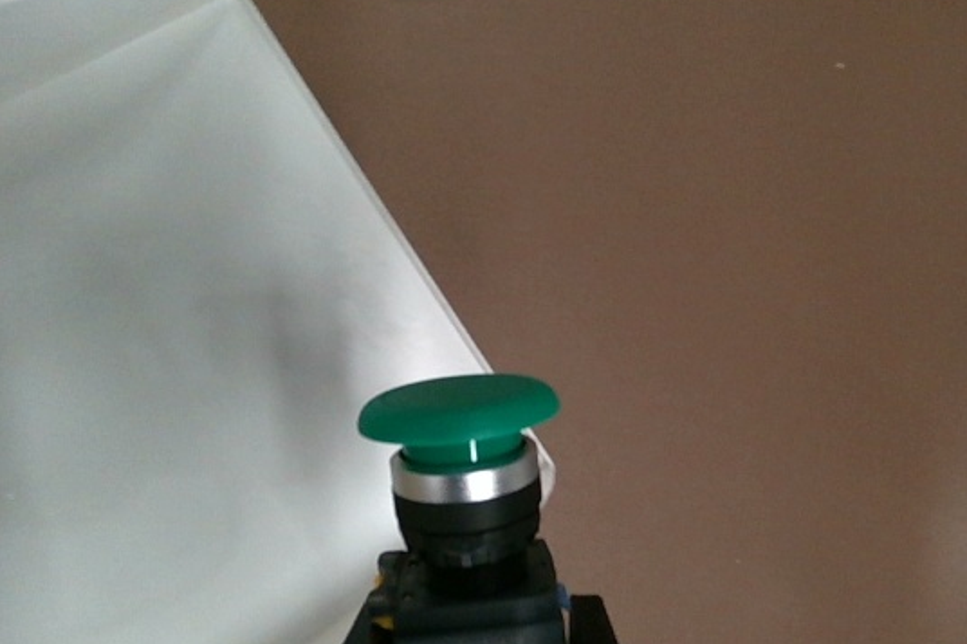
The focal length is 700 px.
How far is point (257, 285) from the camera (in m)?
0.303
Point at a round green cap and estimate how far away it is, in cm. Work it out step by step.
Pixel: (459, 414)
Opposite edges: (359, 421), (543, 421)
Size in pixels = 543 - 359 = 184 px
Actual size ≈ 3.6 cm
Distance = focal length · actual size / size in pixels = 700 · 3.6 / 184 = 13.7 cm
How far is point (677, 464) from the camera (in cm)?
43.0
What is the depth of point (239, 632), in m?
0.308
